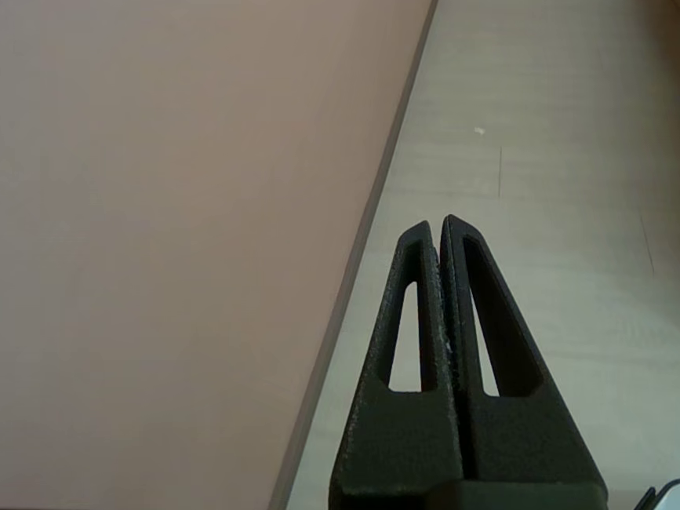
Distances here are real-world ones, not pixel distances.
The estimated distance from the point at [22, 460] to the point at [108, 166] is 0.172 m.
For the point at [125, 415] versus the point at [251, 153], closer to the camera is the point at [125, 415].
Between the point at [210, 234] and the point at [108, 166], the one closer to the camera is the point at [108, 166].
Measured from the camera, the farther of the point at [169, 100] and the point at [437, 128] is the point at [437, 128].
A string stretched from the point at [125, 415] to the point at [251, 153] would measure 0.269 m.
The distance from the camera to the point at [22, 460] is 0.292 m.
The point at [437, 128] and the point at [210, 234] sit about 0.984 m from each other.
